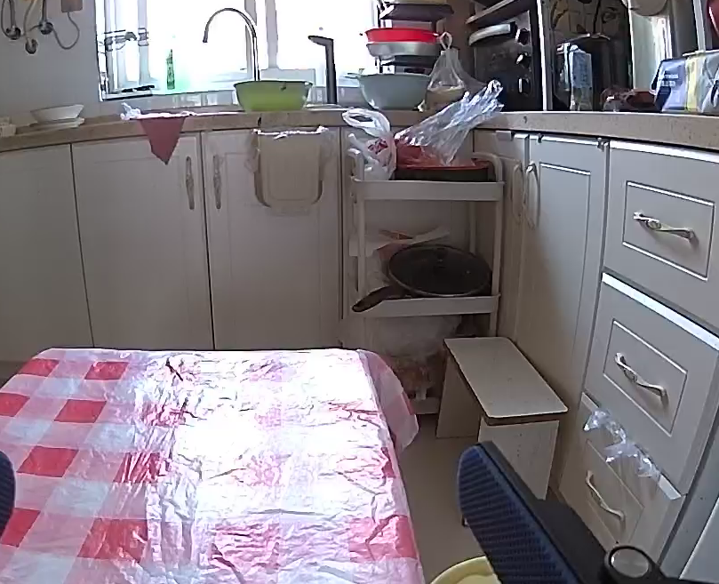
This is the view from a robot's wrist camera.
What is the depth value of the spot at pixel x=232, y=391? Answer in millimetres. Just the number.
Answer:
667
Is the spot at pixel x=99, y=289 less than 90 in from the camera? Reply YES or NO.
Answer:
YES.
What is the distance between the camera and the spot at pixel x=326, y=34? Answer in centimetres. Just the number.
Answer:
186.6
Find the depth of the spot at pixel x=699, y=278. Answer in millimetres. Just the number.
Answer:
630
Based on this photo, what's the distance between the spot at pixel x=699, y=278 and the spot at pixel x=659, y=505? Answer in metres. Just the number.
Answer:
0.320
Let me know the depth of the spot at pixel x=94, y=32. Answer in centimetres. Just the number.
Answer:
168.9
